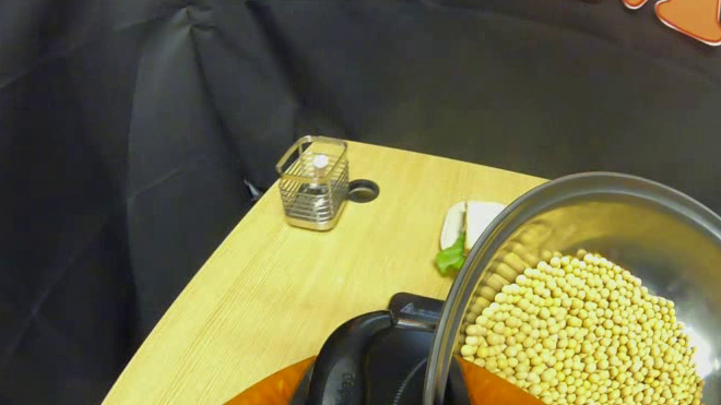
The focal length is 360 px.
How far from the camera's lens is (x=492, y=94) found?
2.297ft

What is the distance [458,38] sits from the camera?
645mm

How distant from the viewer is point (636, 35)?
440mm

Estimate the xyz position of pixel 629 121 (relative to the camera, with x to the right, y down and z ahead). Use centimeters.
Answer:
(57.4, -20.4, 56.9)

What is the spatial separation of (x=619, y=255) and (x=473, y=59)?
0.607 m

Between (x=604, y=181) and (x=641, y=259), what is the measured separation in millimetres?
84

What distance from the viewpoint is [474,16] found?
594mm

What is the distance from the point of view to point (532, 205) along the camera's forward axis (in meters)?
0.168

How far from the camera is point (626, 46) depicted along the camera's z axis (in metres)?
0.470

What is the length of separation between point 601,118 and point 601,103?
1.61 inches

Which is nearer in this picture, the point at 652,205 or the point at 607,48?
the point at 652,205

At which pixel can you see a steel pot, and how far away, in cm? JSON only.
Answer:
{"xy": [664, 250], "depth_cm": 18.1}

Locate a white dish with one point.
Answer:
(470,223)

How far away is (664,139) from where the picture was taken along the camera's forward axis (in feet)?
1.772

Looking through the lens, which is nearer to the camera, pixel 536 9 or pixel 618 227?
pixel 618 227

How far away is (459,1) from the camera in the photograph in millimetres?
583

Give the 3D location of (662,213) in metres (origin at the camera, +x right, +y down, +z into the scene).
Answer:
(0.205, 0.007, 0.172)

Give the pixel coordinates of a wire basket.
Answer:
[312,182]

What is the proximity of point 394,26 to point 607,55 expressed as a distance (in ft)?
1.517
